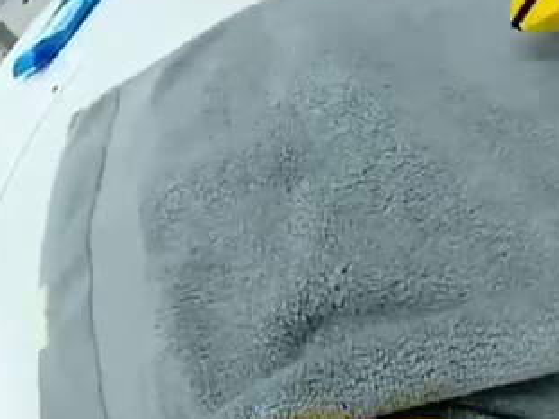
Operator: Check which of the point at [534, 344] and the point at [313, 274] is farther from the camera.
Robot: The point at [313, 274]
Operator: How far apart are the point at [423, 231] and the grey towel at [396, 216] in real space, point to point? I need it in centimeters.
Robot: ~1.1 cm
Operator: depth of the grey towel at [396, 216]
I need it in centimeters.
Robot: ~13.3 cm
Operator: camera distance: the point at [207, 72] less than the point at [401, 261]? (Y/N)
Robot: N
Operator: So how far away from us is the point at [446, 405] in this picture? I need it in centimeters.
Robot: ~9.5 cm
